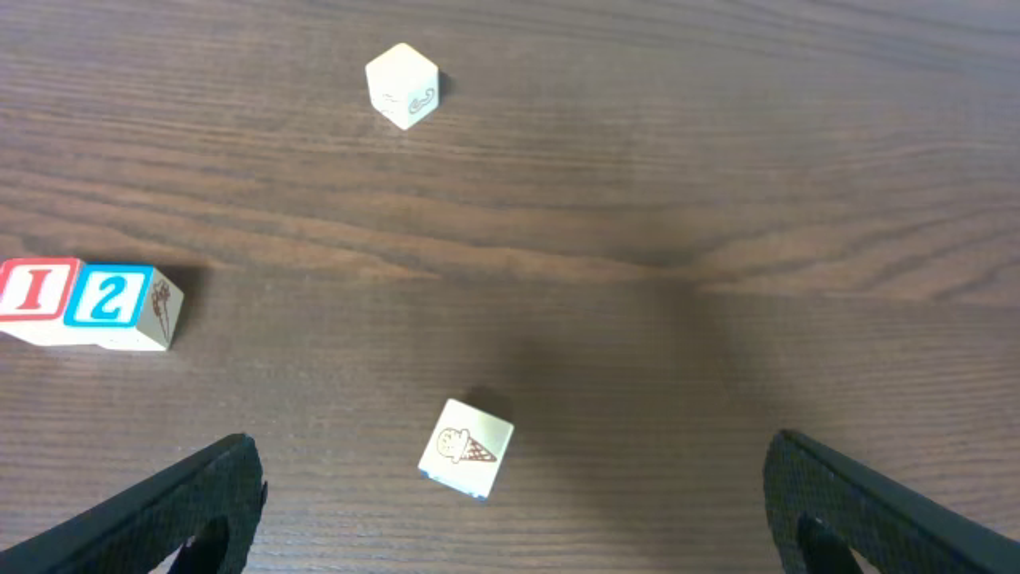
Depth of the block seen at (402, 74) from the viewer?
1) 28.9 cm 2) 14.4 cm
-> 1) 28.9 cm
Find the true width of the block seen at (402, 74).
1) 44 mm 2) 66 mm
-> 1) 44 mm
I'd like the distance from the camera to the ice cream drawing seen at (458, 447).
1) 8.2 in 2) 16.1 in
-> 1) 8.2 in
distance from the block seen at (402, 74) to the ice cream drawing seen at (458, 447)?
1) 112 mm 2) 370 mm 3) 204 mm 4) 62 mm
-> 3) 204 mm
